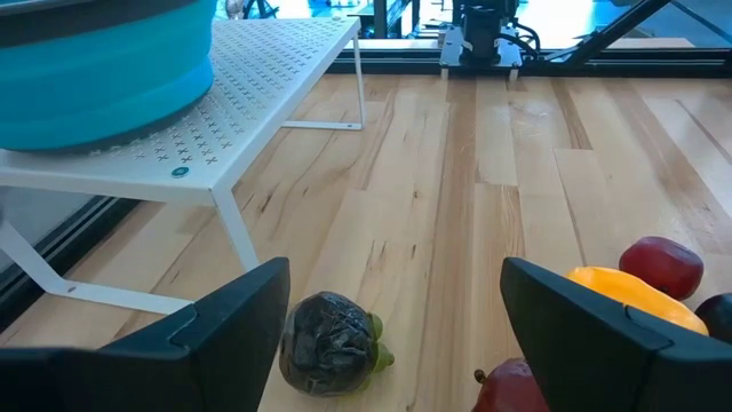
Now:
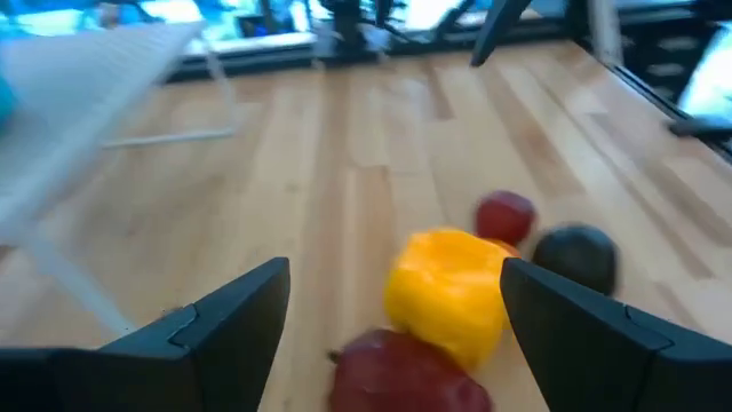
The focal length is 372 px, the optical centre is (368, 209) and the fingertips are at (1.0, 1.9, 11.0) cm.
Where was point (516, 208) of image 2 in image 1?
[683, 260]
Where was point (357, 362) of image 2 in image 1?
[506, 388]
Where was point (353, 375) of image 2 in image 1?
[502, 401]
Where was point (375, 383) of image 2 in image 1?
[520, 408]
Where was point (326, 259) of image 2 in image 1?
[450, 272]
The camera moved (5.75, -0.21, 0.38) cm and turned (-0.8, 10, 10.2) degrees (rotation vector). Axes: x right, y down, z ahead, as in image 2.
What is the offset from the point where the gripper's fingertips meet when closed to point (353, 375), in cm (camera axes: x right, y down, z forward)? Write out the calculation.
Match in image 1: (502, 401)
Lens distortion: small
With the camera's turn undone = (502, 401) rotated by (0.8, -10, -10.2) degrees = (461, 365)
Shift in x = 461 − 353 = 108 px
Pixels from centre = 461 − 368 = 93 px
Depth = (focal length × move right − pixels from centre × move ahead) / shift = (372 × 5.75 − 93 × 0.38) / 108 = (2139 − 35.34) / 108 = 2103.66 / 108 = 19.5 cm
Right of the camera = (x − centre x) × depth / focal length = (353 − 368) × 19.5 / 372 = -0.8 cm
Down from the camera = (y − centre y) × depth / focal length = (375 − 209) × 19.5 / 372 = 8.7 cm
Offset = (right, down, depth) − fingertips = (-0.8, 8.7, 19.5) − (1.0, 1.9, 11.0) = (-1.8, 6.8, 8.5) cm
Between the fingers? no
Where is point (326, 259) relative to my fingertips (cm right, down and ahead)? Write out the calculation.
Match in image 1: (450, 272)
Lens distortion: small
With the camera's turn undone = (450, 272) rotated by (0.8, -10, -10.2) degrees = (393, 256)
Shift in x = 393 − 326 = 67 px
Pixels from centre = 393 − 368 = 25 px
Depth = (focal length × move right − pixels from centre × move ahead) / shift = (372 × 5.75 − 25 × 0.38) / 67 = (2139 − 9.5) / 67 = 2129.5 / 67 = 31.8 cm
Right of the camera = (x − centre x) × depth / focal length = (326 − 368) × 31.8 / 372 = -3.6 cm
Down from the camera = (y − centre y) × depth / focal length = (259 − 209) × 31.8 / 372 = 4.3 cm
Offset = (right, down, depth) − fingertips = (-3.6, 4.3, 31.8) − (1.0, 1.9, 11.0) = (-4.6, 2.4, 20.8) cm
Between the fingers? no
